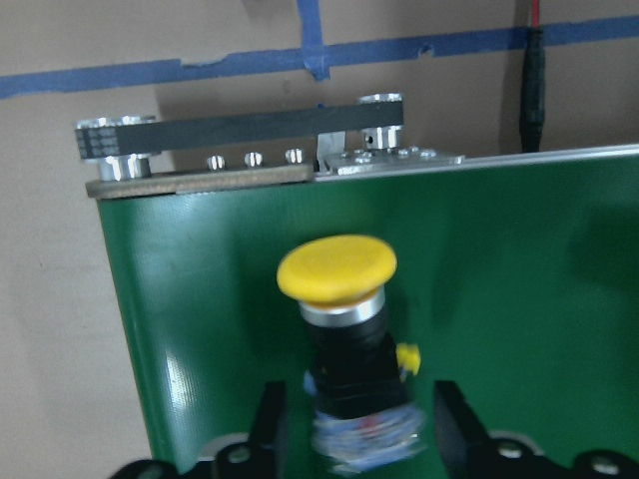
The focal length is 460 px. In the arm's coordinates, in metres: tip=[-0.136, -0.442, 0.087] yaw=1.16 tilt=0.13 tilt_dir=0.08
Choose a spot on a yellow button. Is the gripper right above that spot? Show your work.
Yellow button: at (329, 271)
Going straight down, the gripper lands at: (355, 394)
Gap right in the picture ≈ -0.008 m
Gap up in the picture ≈ 0.047 m
Picture right, in the arm's axes = (cos(yaw), sin(yaw)) = (cos(1.16), sin(1.16)) = (0.399, 0.917)
Picture up, in the arm's axes = (-sin(yaw), cos(yaw)) = (-0.917, 0.399)
Move = gap right × picture right + gap up × picture up = -0.008 × (0.399, 0.917) + 0.047 × (-0.917, 0.399) = (-0.046, 0.011) m
Target = tip + move = (-0.136, -0.442) + (-0.046, 0.011) = (-0.182, -0.431) m
Length of the move = √((-0.046)² + 0.011²) = 0.047 m
Lined up (within 0.02 m)? 0.047 ≥ 0.02, so no
